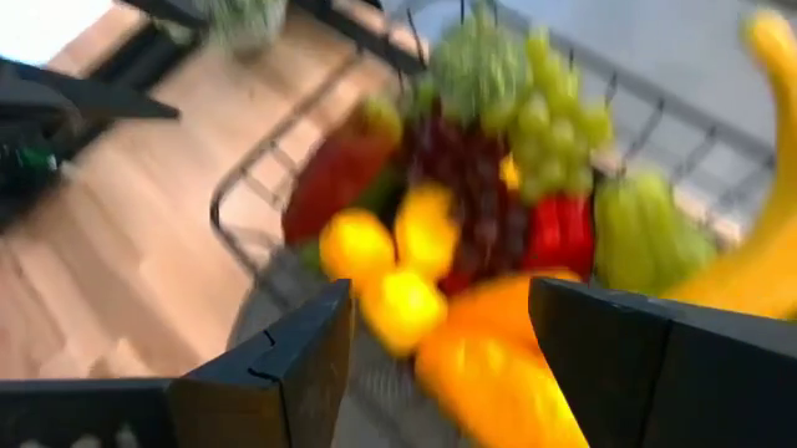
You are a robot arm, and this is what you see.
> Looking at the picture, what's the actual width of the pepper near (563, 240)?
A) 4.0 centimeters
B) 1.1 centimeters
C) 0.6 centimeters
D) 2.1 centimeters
A
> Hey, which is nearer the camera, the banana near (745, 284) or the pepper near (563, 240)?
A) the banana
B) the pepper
A
